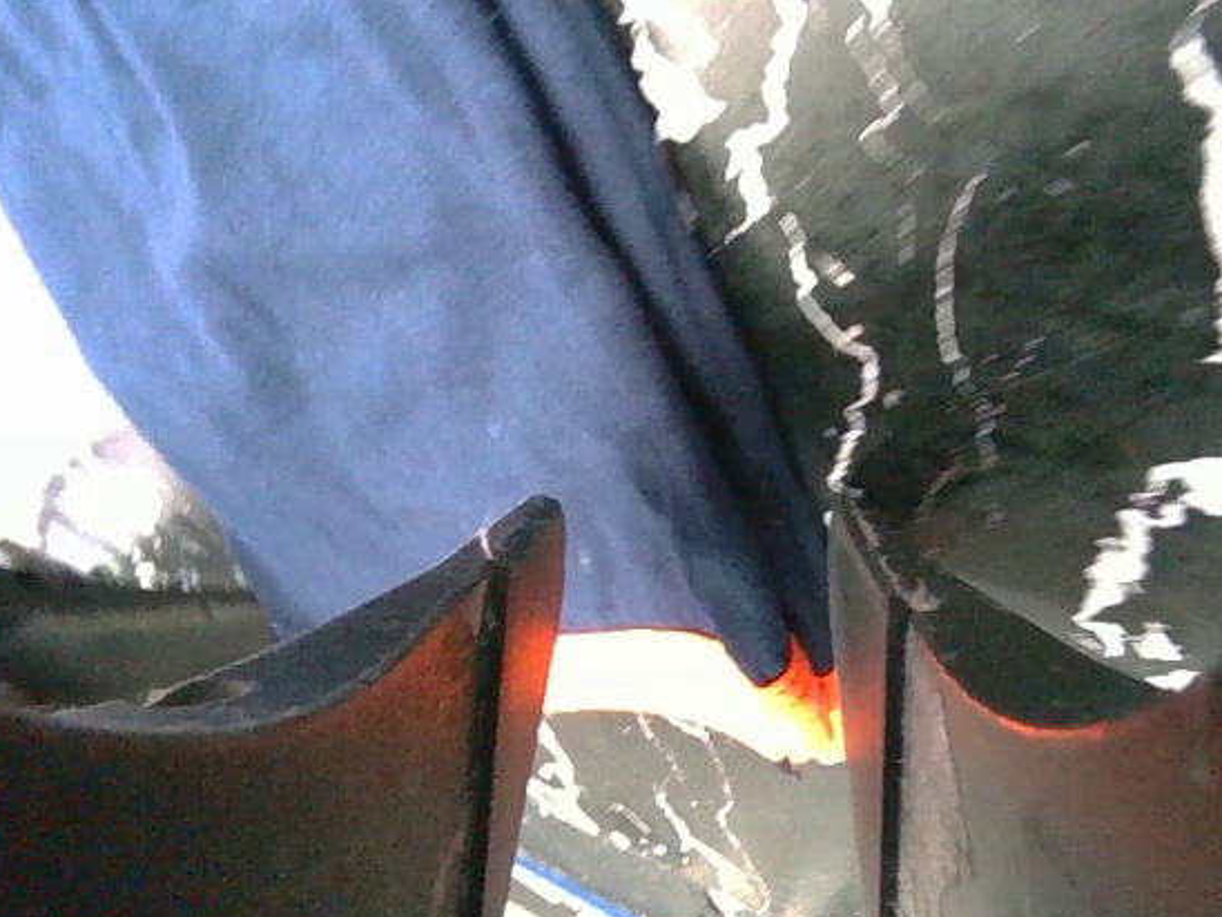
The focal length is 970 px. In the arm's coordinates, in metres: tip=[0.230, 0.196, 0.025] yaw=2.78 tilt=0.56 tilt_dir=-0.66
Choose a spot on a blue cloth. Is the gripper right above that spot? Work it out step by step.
Blue cloth: at (277, 79)
Where the gripper would land: (696, 510)
Gap right in the picture: about -0.068 m
Gap up in the picture: about 0.056 m
Picture right, in the arm's axes = (cos(yaw), sin(yaw)) = (cos(2.78), sin(2.78)) = (-0.935, 0.354)
Picture up, in the arm's axes = (-sin(yaw), cos(yaw)) = (-0.354, -0.935)
Move = gap right * picture right + gap up * picture up = -0.068 * (-0.935, 0.354) + 0.056 * (-0.354, -0.935) = (0.044, -0.076) m
Target = tip + move = (0.230, 0.196) + (0.044, -0.076) = (0.274, 0.120) m
Length of the move = sqrt(0.044^2 + (-0.076)^2) = 0.088 m
Lined up (within 0.02 m)? 0.088 >= 0.02, so no
